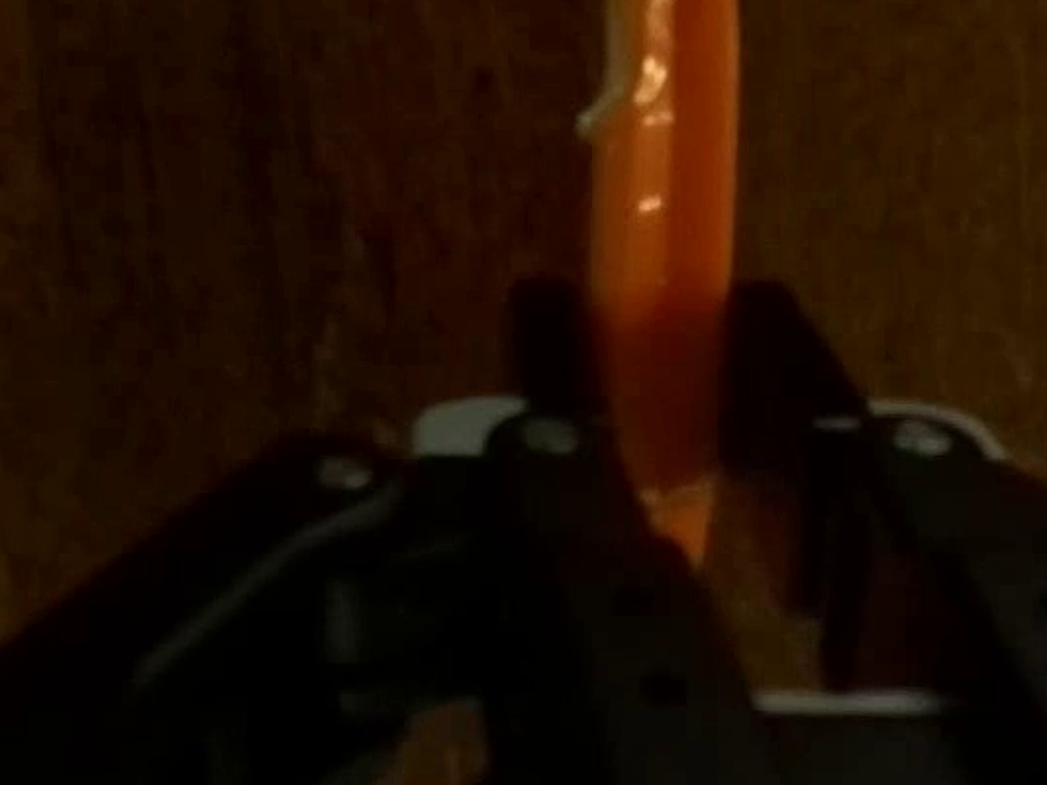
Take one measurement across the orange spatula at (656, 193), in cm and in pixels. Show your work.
Physical size: about 1.6 cm
Edges: (591, 192), (738, 196)
Size in pixels = sqrt((738 - 591)^2 + (196 - 192)^2) = 147 px
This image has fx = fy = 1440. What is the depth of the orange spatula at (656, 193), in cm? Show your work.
Depth = focal length * physical size / size in pixels = 1440 * 1.6 / 147 = 15.7 cm
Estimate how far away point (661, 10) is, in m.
0.155
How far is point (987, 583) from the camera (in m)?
0.098
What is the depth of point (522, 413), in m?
0.132
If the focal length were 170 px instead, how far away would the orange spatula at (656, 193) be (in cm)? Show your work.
Depth = focal length * physical size / size in pixels = 170 * 1.6 / 147 = 1.9 cm
